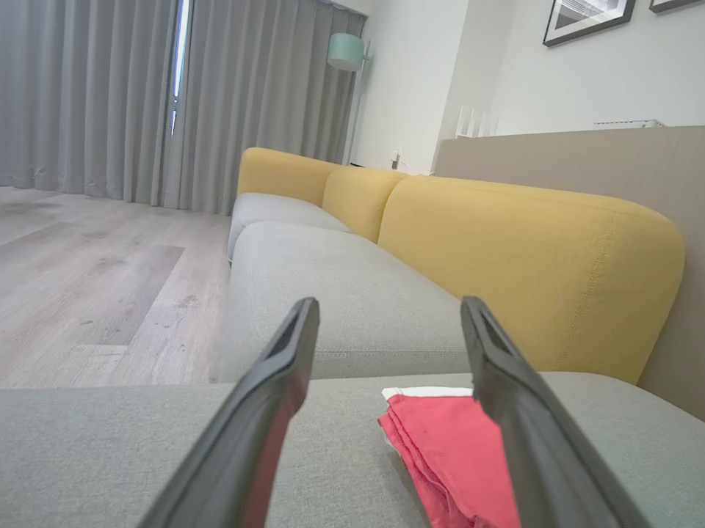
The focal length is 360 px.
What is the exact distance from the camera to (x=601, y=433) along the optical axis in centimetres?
36.7

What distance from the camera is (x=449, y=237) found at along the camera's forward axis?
1106mm

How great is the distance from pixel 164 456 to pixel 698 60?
1560 millimetres

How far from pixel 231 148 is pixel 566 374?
10.807 ft

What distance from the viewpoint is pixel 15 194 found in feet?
8.67

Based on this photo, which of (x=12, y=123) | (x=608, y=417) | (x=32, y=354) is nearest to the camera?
(x=608, y=417)

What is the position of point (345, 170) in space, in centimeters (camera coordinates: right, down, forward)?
(-3.9, -59.4, 232.5)

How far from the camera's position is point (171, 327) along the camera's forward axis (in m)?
1.21

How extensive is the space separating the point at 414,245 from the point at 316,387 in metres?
0.97

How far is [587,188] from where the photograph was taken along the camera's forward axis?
1.00m

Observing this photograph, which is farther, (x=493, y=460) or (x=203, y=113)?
(x=203, y=113)

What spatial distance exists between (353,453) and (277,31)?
3.64 m

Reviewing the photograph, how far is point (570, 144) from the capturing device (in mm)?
1077

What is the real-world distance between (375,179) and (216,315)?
0.97m

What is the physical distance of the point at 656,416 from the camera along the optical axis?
0.44 meters

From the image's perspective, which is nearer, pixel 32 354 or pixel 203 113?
pixel 32 354

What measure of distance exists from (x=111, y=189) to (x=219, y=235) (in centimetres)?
125.9

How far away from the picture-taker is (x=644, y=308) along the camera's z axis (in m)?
0.68

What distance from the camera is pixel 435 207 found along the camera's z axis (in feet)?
4.02

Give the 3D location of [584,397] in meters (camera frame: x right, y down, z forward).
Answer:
(0.322, 0.187, 0.460)

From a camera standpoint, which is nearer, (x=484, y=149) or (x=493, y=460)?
(x=493, y=460)

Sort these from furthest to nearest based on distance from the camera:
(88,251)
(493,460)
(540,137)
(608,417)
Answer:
(88,251) > (540,137) > (608,417) > (493,460)

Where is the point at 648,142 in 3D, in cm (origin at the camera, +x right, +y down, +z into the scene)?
(75.5, -31.4, 84.4)
